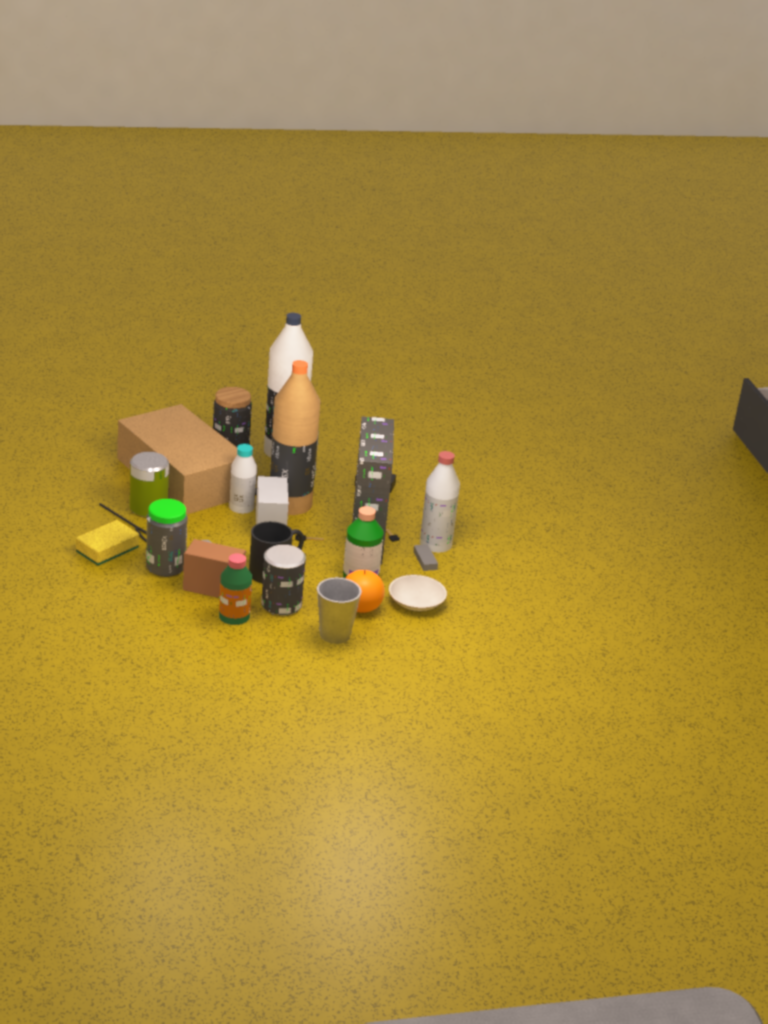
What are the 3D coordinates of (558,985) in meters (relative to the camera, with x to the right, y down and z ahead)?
(0.242, 0.656, 2.376)

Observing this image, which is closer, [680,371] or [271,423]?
[271,423]

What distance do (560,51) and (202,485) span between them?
268.3cm

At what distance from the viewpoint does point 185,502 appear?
131.33 inches

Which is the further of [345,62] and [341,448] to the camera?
[345,62]

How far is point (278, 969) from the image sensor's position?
92.72 inches

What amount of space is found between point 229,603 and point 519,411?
1.086m

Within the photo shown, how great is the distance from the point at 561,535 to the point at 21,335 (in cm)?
139.1

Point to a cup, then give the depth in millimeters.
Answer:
(337,608), 2975 millimeters

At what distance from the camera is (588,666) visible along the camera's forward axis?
119.47 inches

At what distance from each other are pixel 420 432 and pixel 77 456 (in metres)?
0.743

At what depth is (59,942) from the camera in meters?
2.362

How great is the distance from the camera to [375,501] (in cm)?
318.9

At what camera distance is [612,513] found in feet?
11.494

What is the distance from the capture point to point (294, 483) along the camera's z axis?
3350 millimetres

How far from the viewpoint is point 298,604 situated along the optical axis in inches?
121.49

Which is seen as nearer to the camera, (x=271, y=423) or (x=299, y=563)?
(x=299, y=563)

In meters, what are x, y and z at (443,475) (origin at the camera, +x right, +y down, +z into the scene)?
(0.113, -0.069, 3.242)

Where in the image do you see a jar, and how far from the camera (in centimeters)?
[233, 415], 347.7 centimeters
